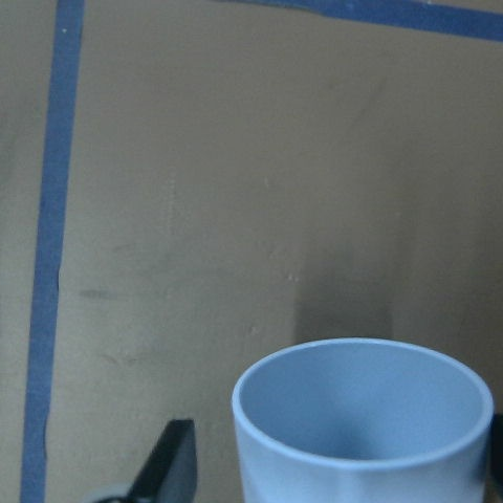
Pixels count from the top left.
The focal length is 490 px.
Q1. The cup seen at (x=363, y=419): nearer than 3.6 centimeters to the end effector's fingertips?
A1. Yes

